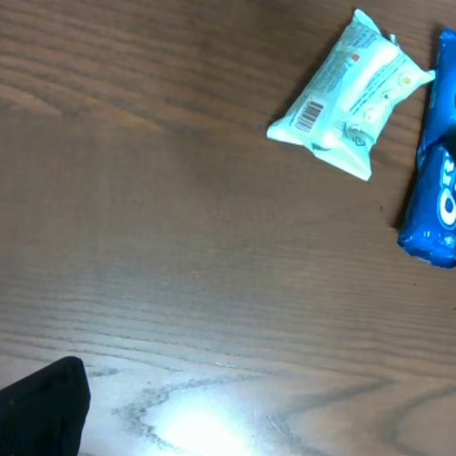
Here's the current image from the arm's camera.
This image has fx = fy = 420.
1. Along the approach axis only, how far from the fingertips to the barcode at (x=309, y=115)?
Around 24.6 centimeters
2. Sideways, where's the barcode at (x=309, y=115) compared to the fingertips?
1.8 centimeters to the right
